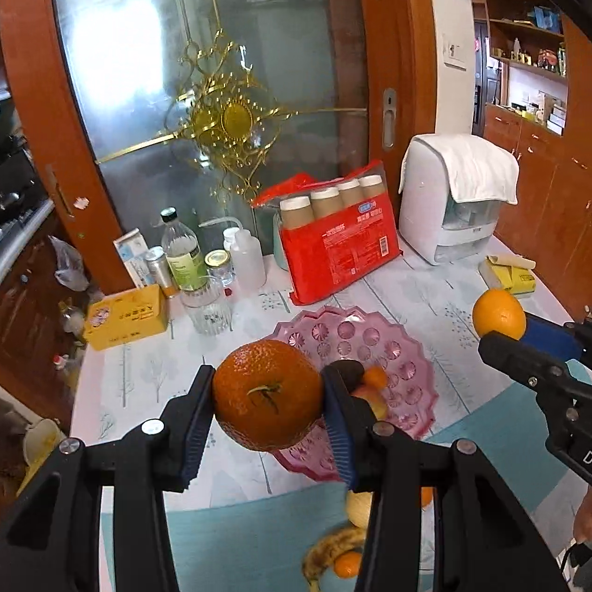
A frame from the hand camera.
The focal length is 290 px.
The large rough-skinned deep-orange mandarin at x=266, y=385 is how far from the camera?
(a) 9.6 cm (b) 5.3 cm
a

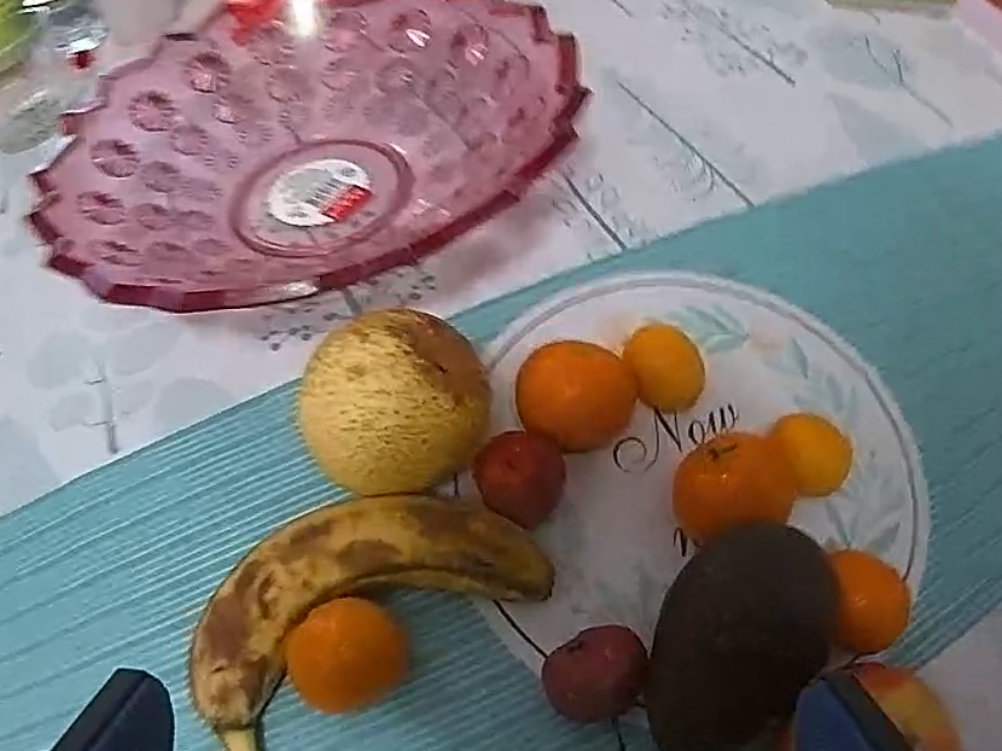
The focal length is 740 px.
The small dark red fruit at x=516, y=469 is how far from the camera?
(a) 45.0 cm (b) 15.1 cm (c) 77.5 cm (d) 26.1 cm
d

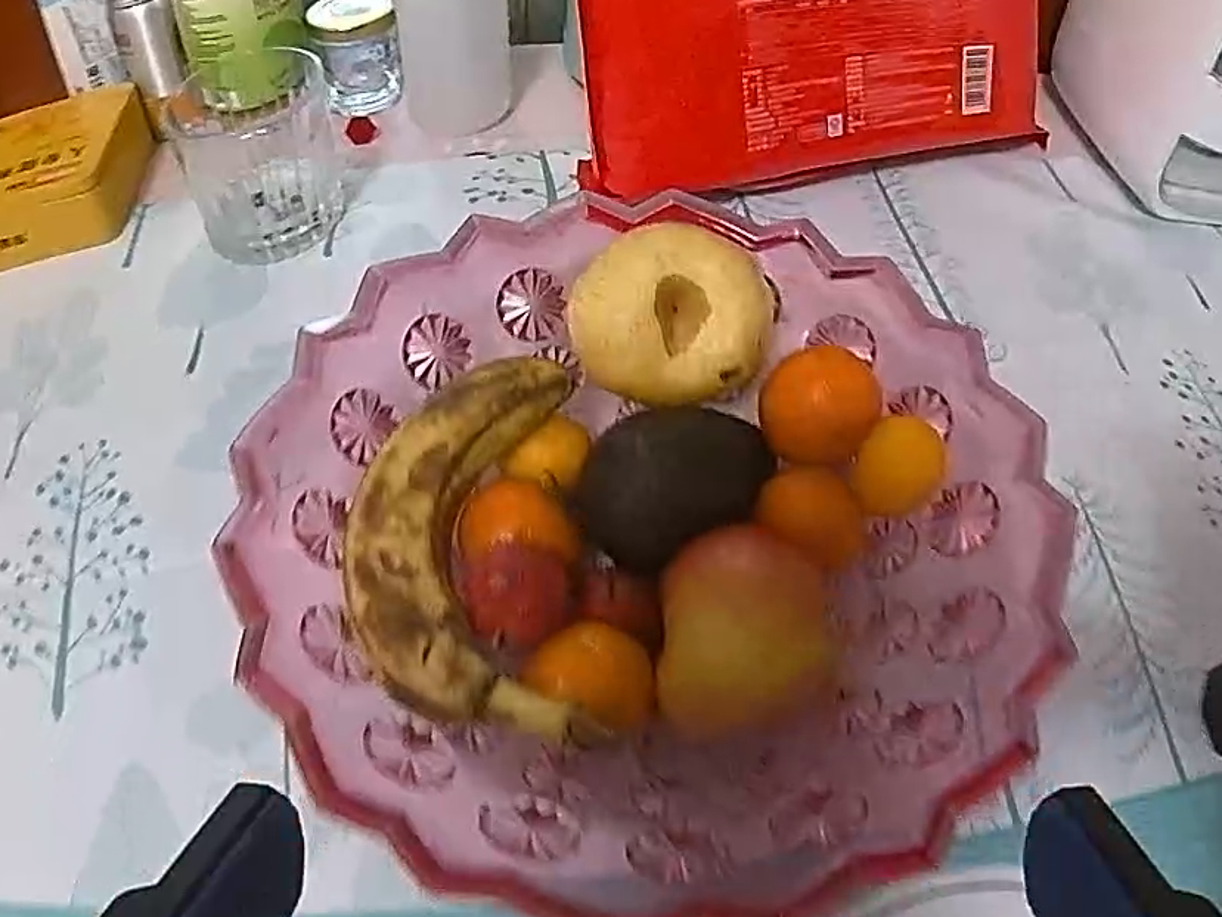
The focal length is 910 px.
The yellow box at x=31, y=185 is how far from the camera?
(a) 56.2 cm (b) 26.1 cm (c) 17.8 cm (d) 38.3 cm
d

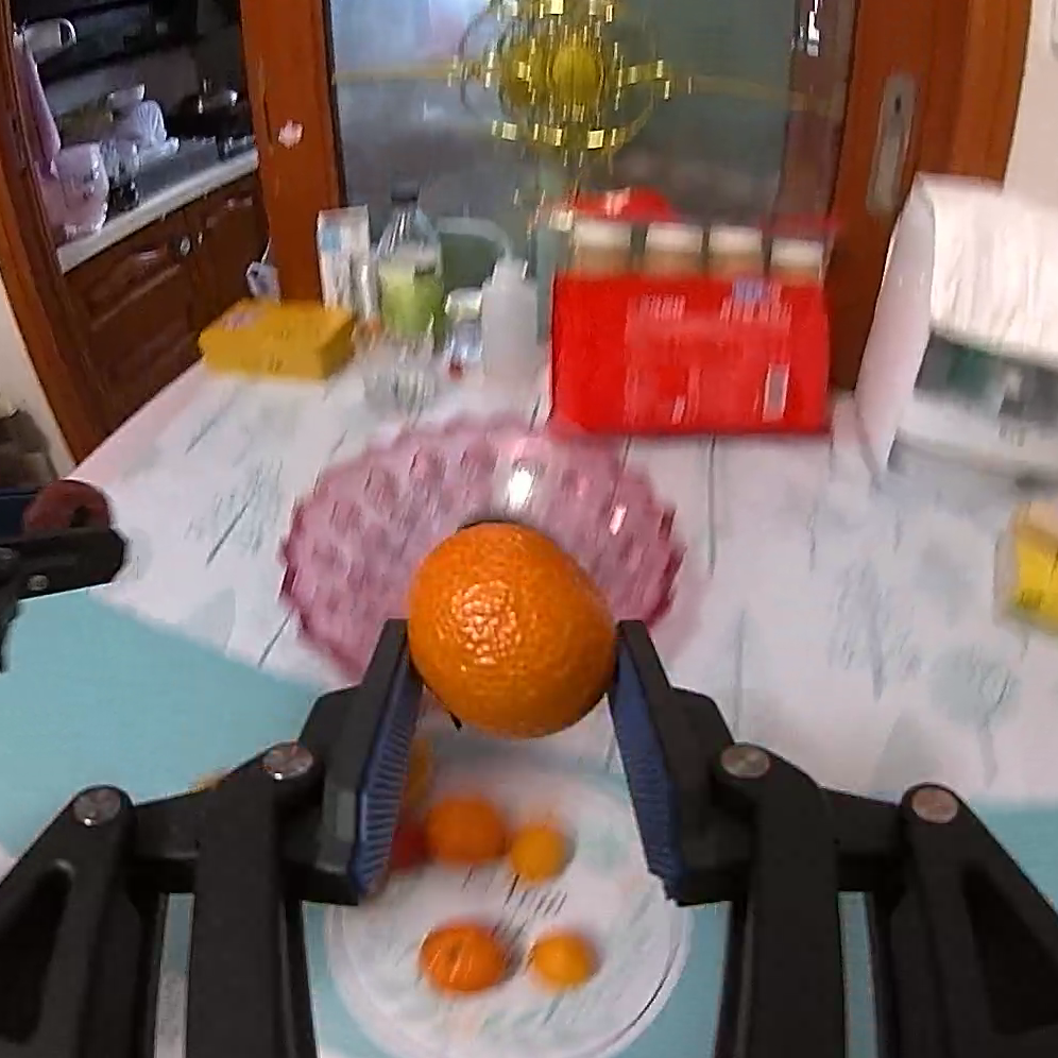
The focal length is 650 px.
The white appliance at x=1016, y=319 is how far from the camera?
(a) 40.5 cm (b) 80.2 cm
a

